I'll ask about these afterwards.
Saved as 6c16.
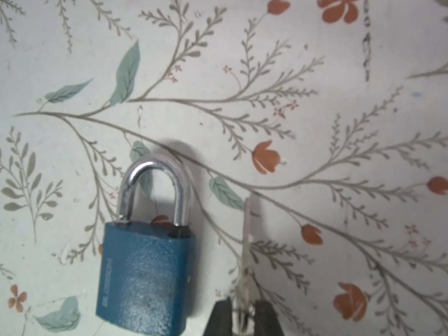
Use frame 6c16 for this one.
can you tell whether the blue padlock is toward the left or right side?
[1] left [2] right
1

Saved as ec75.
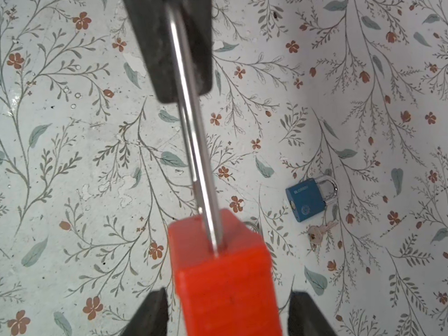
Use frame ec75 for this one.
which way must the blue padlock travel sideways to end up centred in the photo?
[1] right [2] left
2

